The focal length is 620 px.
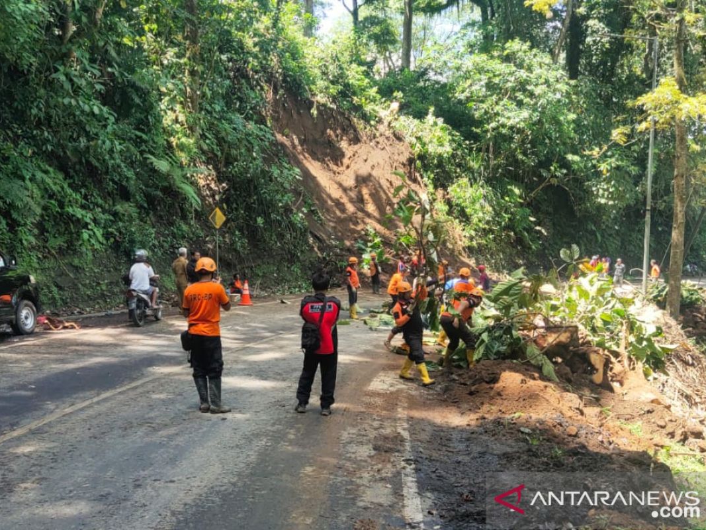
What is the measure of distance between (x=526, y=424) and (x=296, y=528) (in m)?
4.23

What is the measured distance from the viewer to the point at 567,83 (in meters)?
33.7

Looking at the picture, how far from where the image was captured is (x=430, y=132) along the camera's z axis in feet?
114

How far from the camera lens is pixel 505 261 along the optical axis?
35294 mm

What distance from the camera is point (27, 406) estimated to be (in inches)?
287

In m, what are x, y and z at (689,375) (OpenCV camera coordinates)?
(7.51, 2.46, 14.05)

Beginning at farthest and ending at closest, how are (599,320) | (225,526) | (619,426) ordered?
(599,320)
(619,426)
(225,526)

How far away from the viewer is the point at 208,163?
2413cm

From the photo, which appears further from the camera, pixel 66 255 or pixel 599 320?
pixel 66 255

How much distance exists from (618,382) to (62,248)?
46.1ft

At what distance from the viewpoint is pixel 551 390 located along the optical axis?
30.6 ft

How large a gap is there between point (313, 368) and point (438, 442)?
172cm

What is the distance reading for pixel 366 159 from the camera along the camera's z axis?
32.9 metres

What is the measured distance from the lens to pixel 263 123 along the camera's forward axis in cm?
2891

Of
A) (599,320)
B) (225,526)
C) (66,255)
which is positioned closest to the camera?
(225,526)

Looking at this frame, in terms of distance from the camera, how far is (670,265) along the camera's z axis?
19861 millimetres

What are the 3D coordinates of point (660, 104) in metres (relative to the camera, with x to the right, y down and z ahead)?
(8.62, -4.51, 17.65)

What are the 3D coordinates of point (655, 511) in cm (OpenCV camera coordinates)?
(266, 217, 554)

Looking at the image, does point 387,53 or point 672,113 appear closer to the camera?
point 672,113

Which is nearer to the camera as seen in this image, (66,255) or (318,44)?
(66,255)

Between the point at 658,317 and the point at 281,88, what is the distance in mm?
21879

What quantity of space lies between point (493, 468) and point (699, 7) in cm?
2114

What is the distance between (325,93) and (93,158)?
16.9 meters
